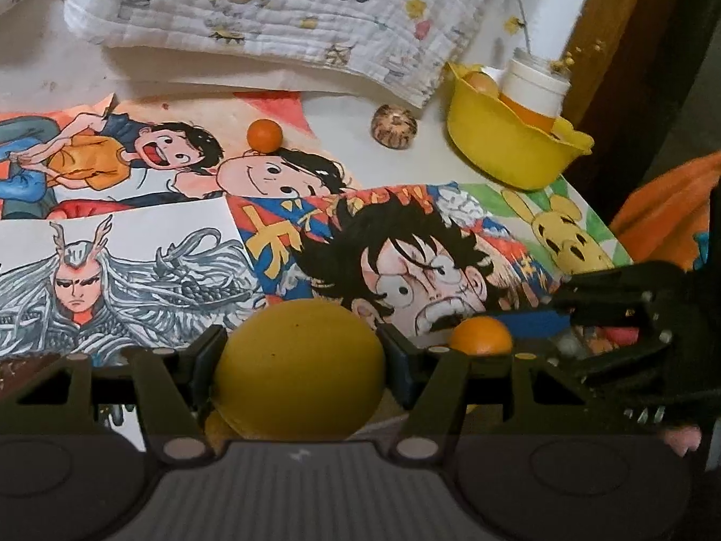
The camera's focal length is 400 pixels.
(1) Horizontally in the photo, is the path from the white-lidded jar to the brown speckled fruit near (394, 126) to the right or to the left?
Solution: left
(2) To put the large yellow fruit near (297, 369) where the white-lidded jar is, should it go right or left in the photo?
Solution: right
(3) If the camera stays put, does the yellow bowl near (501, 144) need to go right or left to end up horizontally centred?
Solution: left
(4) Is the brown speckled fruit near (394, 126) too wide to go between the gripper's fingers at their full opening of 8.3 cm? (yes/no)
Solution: No.
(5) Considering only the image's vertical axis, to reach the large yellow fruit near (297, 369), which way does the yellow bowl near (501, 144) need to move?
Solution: down
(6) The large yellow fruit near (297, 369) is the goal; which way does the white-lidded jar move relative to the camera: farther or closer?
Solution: closer
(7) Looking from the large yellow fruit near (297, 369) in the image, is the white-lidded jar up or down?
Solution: up
